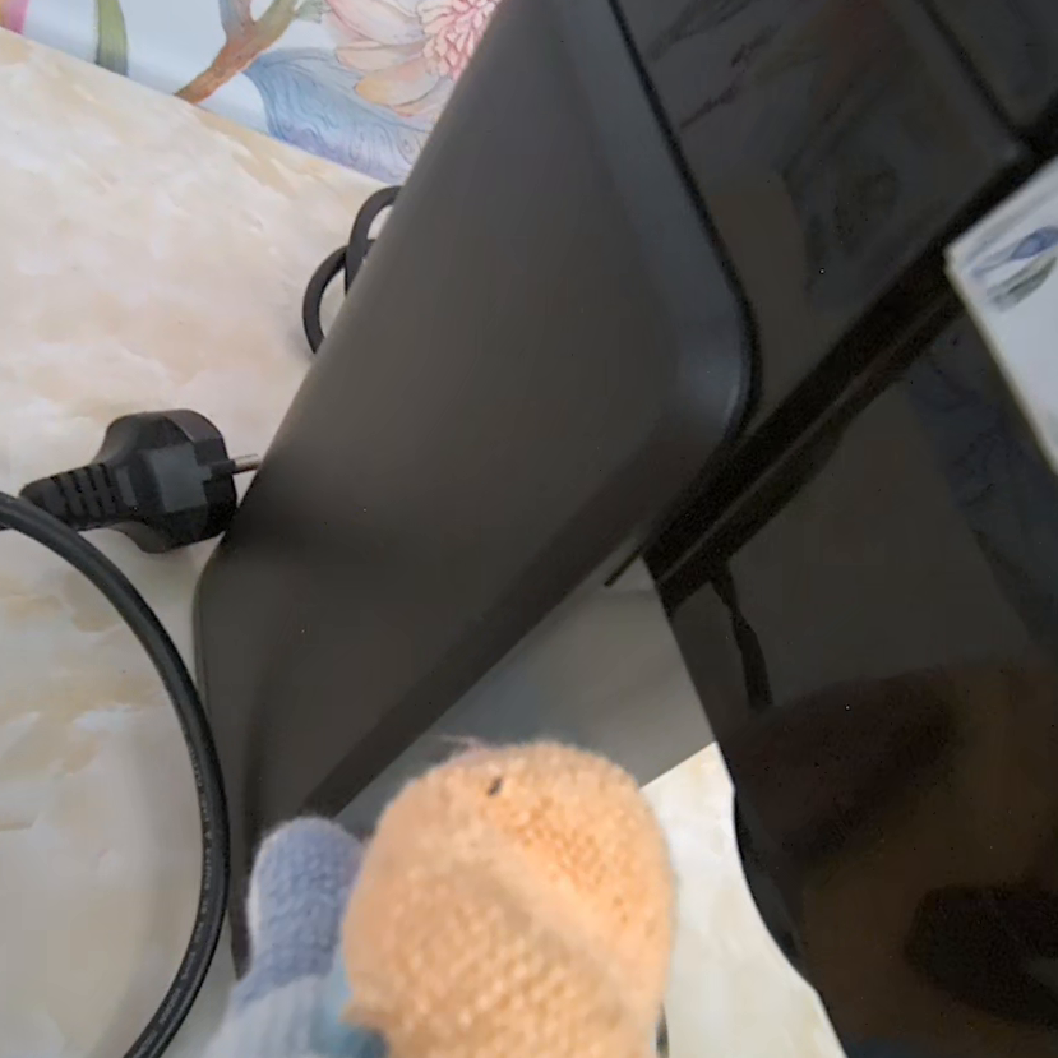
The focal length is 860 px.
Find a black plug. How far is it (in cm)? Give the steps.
Position in the image: (152, 486)
Opposite edges: (115, 529), (170, 411)
Apparent span = sqrt((170 - 115)^2 + (529 - 411)^2) = 130 px
Physical span: about 3.5 cm
Depth = focal length * physical span / apparent span = 860 * 3.5 / 130 = 23.2 cm
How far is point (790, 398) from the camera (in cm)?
9.5
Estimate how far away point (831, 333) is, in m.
0.089
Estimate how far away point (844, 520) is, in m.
0.098
